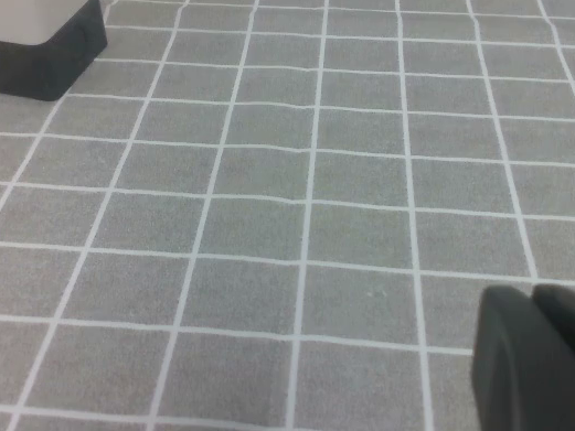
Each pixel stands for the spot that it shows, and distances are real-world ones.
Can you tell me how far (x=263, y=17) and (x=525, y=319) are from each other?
1.264 feet

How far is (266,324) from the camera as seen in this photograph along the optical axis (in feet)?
0.86

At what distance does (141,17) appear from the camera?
44.4cm

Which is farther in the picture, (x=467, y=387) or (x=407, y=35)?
(x=407, y=35)

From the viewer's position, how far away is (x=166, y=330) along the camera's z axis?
260 mm

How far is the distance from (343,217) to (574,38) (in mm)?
224

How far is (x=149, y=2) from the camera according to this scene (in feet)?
1.51

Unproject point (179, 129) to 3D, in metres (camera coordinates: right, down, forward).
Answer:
(-0.058, -0.046, 0.355)

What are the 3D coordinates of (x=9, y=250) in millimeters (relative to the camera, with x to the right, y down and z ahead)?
(-121, 15, 290)

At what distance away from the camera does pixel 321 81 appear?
1.276 feet

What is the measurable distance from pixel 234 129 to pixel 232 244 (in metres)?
0.09

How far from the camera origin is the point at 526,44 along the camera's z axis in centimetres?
41.9

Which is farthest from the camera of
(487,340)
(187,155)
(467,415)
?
(187,155)

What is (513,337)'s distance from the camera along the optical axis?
85mm

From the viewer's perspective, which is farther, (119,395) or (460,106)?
(460,106)

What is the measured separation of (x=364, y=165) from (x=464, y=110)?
0.07 metres

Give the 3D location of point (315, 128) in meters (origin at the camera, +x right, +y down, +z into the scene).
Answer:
(0.015, -0.047, 0.356)

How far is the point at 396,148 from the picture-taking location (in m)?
0.34

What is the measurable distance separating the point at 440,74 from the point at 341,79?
2.30 inches

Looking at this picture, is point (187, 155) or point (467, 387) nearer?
point (467, 387)

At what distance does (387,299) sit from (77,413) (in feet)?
0.41

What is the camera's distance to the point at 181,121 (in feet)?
1.18

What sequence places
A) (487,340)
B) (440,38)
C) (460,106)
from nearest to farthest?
(487,340), (460,106), (440,38)
